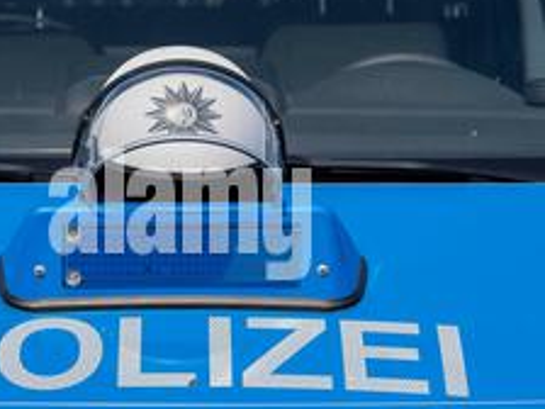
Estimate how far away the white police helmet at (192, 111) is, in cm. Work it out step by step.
Opposite edges: (75, 138), (283, 138)
Real size ≈ 34.3 cm
Size in pixels = 283 - 75 = 208 px
Focal length ≈ 4530 px
Depth = focal length × real size / size in pixels = 4530 × 34.3 / 208 = 747.0 cm
